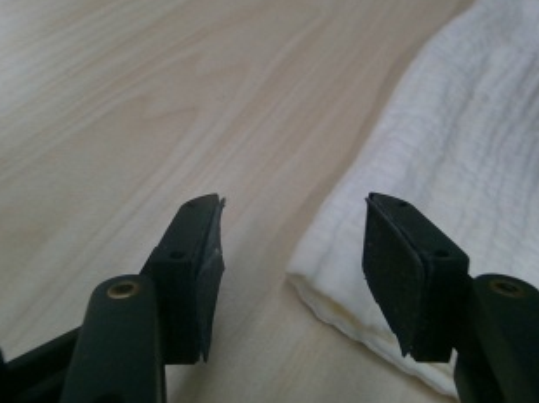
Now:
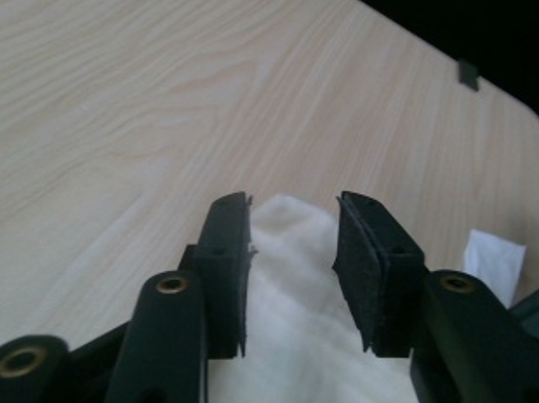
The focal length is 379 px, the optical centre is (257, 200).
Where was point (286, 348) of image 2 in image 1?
[429, 106]
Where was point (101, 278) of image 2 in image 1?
[304, 54]
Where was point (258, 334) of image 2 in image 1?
[409, 96]
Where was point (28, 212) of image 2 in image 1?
[254, 17]
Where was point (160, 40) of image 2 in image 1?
out of view
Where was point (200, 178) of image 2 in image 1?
[357, 9]
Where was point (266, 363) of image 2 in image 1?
[417, 111]
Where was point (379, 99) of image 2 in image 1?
out of view
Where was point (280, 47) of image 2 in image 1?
out of view
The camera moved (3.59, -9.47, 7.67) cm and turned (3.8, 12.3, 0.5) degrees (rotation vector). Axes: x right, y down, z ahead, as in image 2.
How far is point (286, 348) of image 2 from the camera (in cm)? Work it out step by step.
In image 1: (429, 106)
Lens distortion: small
Corrected for the turn = (429, 106) rotated by (-3.8, -12.3, -0.5) degrees = (336, 137)
Parallax in y = 137 - 348 = -211 px
Pixels from centre = 137 - 200 = -63 px
Depth = (focal length * move down - pixels from centre * move ahead) / parallax = (379 * (-9.47) - (-63) * 7.67) / (-211) = (-3589.13 - (-483.21)) / (-211) = -3105.92 / (-211) = 14.7 cm
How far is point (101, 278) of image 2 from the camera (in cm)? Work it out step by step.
In image 1: (304, 54)
Lens distortion: small
Corrected for the turn = (304, 54) rotated by (-3.8, -12.3, -0.5) degrees = (221, 83)
Parallax in y = 83 - 278 = -195 px
Pixels from centre = 83 - 200 = -117 px
Depth = (focal length * move down - pixels from centre * move ahead) / parallax = (379 * (-9.47) - (-117) * 7.67) / (-195) = (-3589.13 - (-897.39)) / (-195) = -2691.74 / (-195) = 13.8 cm
